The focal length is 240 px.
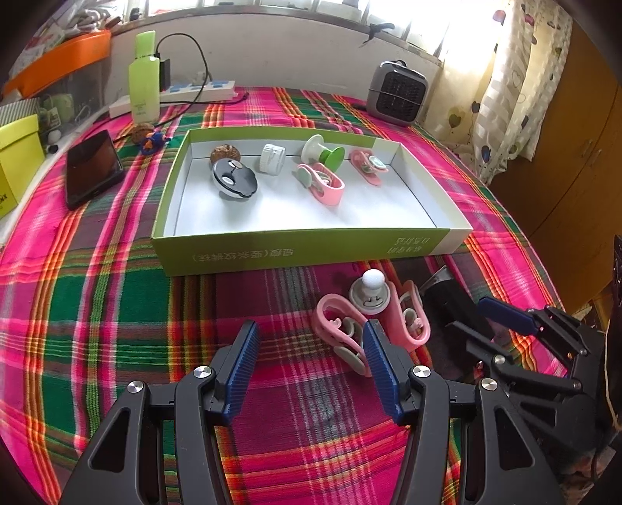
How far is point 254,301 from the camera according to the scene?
14.0cm

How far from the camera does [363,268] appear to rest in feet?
0.56

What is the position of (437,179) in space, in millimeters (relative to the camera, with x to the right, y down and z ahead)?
(183, -123, 298)

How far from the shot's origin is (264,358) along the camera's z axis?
0.12m

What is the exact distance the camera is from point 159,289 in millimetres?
129

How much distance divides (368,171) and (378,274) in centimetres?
15.4

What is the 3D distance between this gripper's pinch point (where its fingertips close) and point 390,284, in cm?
5.8

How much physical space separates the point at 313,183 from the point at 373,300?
114 millimetres

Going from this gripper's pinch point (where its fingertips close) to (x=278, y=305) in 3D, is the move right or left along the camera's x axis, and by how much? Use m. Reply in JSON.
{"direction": "left", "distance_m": 0.019}

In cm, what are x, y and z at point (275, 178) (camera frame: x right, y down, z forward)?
(-3.3, -7.9, 21.1)

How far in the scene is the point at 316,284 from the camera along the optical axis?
0.16m

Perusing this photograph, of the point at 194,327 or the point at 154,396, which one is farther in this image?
the point at 194,327

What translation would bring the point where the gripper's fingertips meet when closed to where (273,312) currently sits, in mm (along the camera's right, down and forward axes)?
(-22, -6, 8)

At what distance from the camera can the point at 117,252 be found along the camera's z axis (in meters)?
0.13

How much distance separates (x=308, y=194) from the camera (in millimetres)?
206

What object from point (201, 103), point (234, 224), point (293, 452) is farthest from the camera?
point (201, 103)

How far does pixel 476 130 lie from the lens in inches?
18.48

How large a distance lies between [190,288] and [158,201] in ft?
0.31

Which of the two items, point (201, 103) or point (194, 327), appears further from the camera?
point (201, 103)

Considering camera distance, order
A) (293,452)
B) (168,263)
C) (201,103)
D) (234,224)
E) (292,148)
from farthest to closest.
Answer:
(201,103) > (292,148) > (234,224) > (168,263) > (293,452)

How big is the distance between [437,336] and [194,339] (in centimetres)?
16.0

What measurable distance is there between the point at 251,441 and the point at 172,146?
0.29 metres

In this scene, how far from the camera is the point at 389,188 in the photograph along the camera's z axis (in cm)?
24.2

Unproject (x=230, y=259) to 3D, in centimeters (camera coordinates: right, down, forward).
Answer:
(-4.7, -0.3, 13.4)

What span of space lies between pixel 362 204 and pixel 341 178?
40 millimetres

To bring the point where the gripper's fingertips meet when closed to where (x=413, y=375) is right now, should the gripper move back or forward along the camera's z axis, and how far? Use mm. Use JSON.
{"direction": "back", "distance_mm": 57}

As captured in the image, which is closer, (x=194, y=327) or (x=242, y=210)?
(x=194, y=327)
